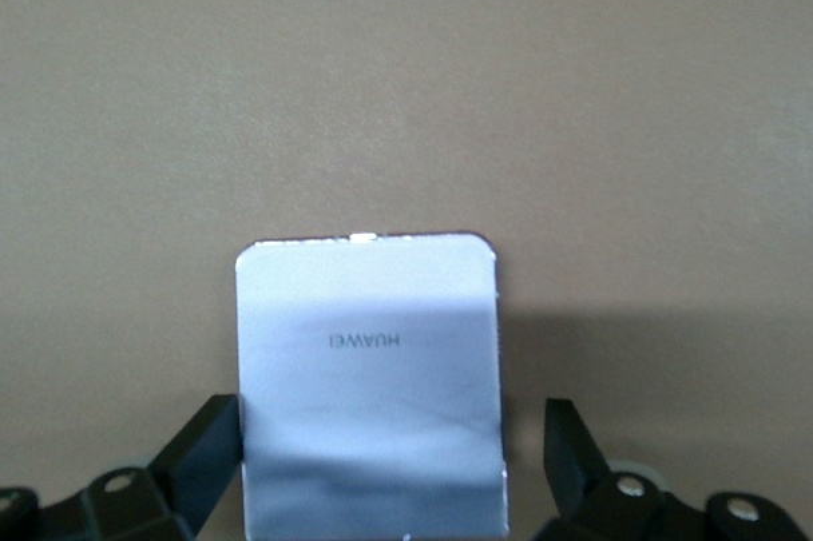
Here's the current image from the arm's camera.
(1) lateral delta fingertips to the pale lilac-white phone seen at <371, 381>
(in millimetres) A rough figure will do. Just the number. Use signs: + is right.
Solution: -6
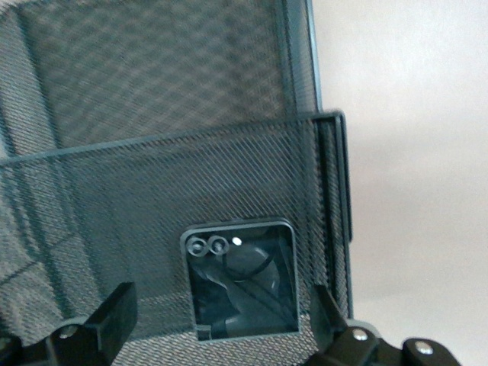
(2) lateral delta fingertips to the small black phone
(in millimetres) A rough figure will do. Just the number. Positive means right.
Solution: 9
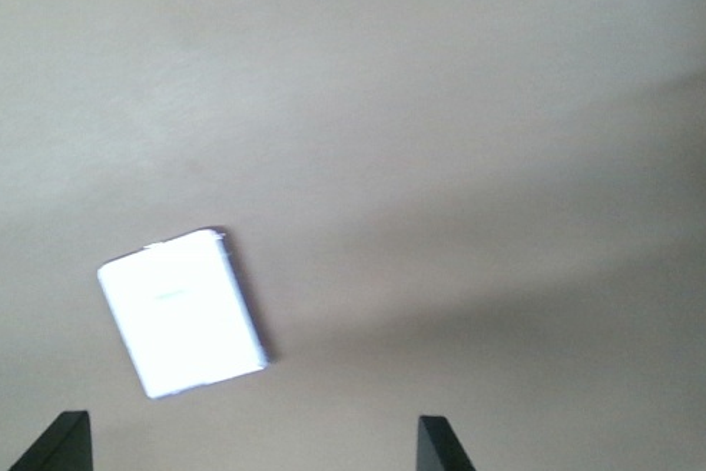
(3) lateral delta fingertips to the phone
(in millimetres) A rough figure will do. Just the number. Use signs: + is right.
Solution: -54
